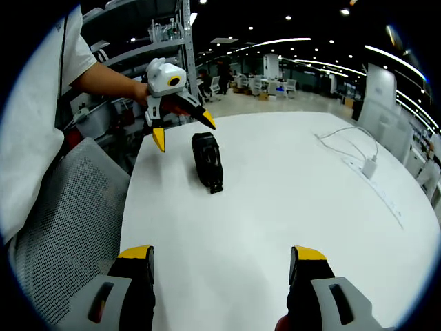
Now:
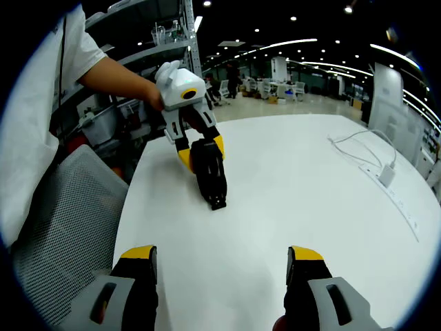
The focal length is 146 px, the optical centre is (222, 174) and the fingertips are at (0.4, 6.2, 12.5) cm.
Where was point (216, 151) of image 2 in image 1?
[214, 143]
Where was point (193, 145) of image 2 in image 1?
[194, 137]
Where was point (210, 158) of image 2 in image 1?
[209, 149]
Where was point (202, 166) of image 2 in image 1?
[202, 156]
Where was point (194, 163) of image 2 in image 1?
[195, 153]
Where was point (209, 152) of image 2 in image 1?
[208, 143]
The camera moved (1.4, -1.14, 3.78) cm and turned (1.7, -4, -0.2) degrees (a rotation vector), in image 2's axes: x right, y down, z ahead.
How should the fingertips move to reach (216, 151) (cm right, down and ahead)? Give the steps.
Same point in image 1: (214, 143)
Lens distortion: small
Corrected for the turn = (214, 143) rotated by (-1.7, 4, 0.2) degrees = (224, 148)
Parallax in x = 224 - 216 = 8 px, too small to triangulate
Depth ≈ 22.9 cm
Right of the camera = (x - centre x) × depth / focal length = (216 - 222) × 22.9 / 146 = -0.9 cm
Down from the camera = (y - centre y) × depth / focal length = (151 - 174) × 22.9 / 146 = -3.6 cm
From the fingertips = (right, down, depth) - fingertips = (-0.9, -3.6, 22.9) - (0.4, 6.2, 12.5) = (-1.3, -9.8, 10.4) cm
Between the fingers? no
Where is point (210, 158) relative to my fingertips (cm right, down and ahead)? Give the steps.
Same point in image 1: (209, 149)
Lens distortion: small
Corrected for the turn = (209, 149) rotated by (-1.7, 4, 0.2) degrees = (219, 153)
Parallax in x = 219 - 210 = 9 px, too small to triangulate
Depth ≈ 22.6 cm
Right of the camera = (x - centre x) × depth / focal length = (210 - 222) × 22.6 / 146 = -1.9 cm
Down from the camera = (y - centre y) × depth / focal length = (158 - 174) × 22.6 / 146 = -2.5 cm
From the fingertips = (right, down, depth) - fingertips = (-1.9, -2.5, 22.6) - (0.4, 6.2, 12.5) = (-2.3, -8.7, 10.1) cm
Between the fingers? no
